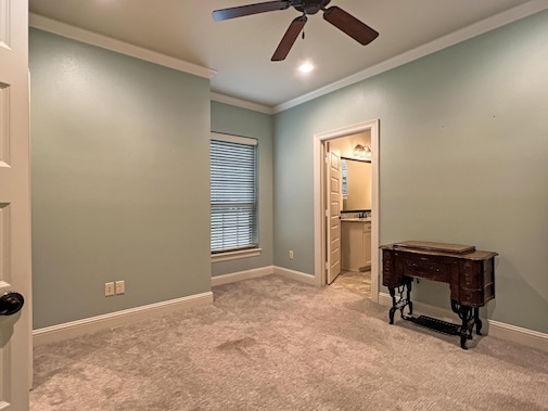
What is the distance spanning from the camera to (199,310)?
3.25 metres

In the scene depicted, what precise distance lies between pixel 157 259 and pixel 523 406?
304cm

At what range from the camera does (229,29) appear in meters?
2.70

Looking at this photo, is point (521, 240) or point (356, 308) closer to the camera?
point (521, 240)

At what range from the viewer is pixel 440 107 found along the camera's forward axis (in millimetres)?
3121

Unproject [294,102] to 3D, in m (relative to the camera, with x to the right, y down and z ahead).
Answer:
(0.29, -1.55, 4.59)

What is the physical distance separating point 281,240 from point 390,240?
1.82 metres

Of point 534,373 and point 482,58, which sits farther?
point 482,58

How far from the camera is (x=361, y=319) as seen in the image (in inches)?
122

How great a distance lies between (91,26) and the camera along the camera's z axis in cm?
256

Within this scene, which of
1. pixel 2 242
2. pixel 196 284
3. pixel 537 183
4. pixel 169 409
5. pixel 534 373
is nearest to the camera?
pixel 2 242

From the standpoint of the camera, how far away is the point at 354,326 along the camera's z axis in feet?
9.55

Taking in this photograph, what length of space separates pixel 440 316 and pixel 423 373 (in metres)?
1.12

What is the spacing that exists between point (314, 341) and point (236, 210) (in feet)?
8.21

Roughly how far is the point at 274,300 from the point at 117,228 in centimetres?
198

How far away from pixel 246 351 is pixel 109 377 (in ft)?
3.31

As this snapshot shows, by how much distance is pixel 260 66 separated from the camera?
3.46m

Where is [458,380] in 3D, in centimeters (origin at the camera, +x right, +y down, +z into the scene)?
(123, 118, 207)

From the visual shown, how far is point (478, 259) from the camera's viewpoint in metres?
2.45

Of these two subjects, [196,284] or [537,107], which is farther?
[196,284]

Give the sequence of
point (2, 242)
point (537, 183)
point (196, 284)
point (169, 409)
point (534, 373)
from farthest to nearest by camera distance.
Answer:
1. point (196, 284)
2. point (537, 183)
3. point (534, 373)
4. point (169, 409)
5. point (2, 242)

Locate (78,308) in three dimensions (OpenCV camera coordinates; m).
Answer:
(-1.80, 0.95, 2.58)

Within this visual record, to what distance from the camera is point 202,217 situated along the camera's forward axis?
3492 mm
